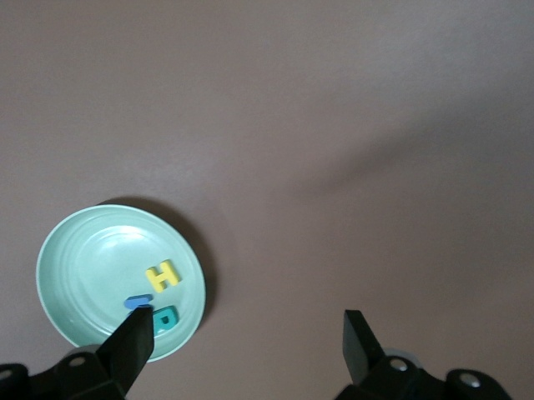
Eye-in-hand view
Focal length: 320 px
Q: Is the mint green plate at (x=83, y=276) at a distance of less than 50cm from the tips of the gripper fingers? Return a boolean.
A: True
Q: what sideways move puts the gripper in line with the teal letter at (x=167, y=317) (centimeters)?
A: My estimate is 12cm left.
Q: Quick one: depth of the teal letter at (x=167, y=317) (centimeters)?
A: I'd say 40cm.
